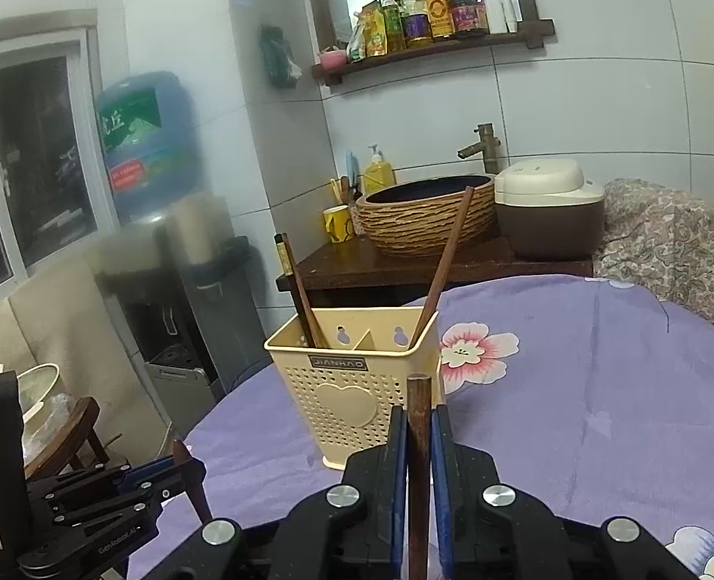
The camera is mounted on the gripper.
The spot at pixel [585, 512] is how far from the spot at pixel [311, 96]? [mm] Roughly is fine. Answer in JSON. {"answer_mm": 1326}
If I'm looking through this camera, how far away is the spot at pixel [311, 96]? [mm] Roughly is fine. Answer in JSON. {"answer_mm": 1231}
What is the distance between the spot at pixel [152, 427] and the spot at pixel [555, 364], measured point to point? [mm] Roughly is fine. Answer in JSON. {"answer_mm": 1251}
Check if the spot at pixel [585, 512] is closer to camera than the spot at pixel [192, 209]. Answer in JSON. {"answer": true}
